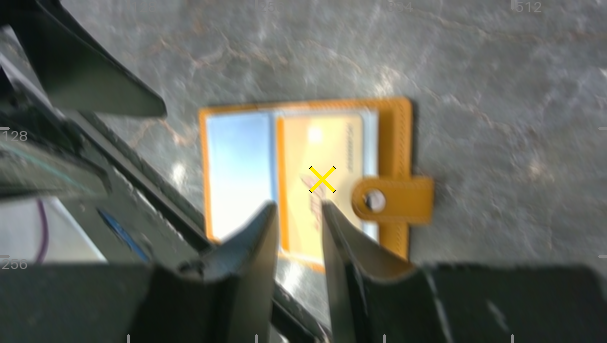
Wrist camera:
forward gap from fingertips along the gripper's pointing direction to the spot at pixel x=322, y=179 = 28 mm
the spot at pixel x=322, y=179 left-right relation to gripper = right
